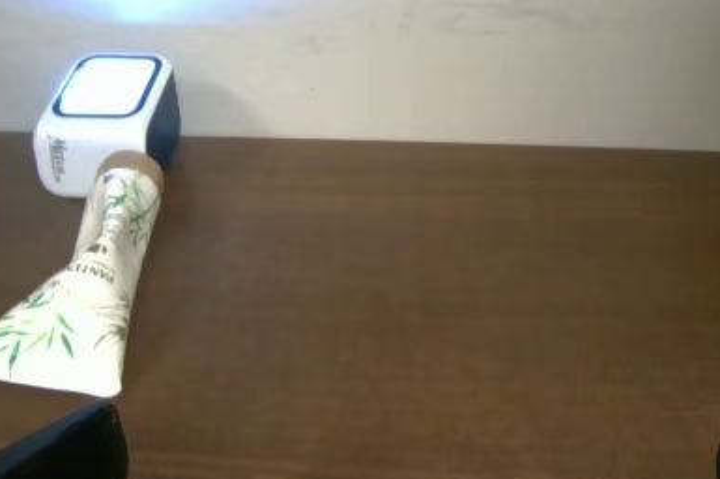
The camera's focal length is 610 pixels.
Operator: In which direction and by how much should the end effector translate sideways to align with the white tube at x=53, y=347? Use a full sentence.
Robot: I need to move sideways to line up with the white tube at x=53, y=347, and the move is 189 millimetres left.
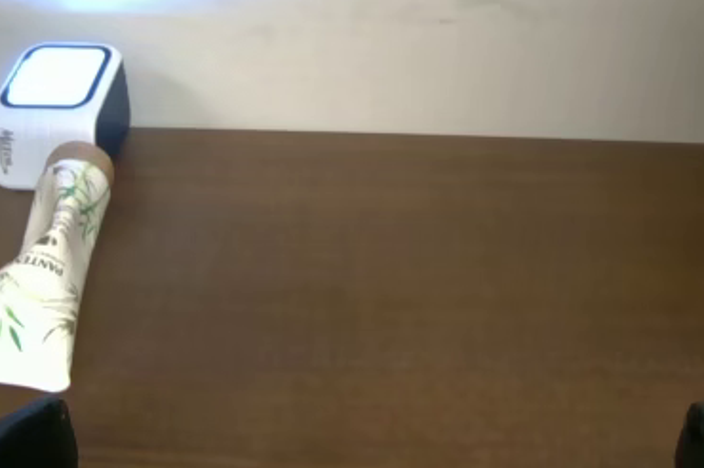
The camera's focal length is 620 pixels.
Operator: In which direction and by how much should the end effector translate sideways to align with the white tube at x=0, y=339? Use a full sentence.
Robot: I need to move sideways to line up with the white tube at x=0, y=339, and the move is 190 millimetres left.
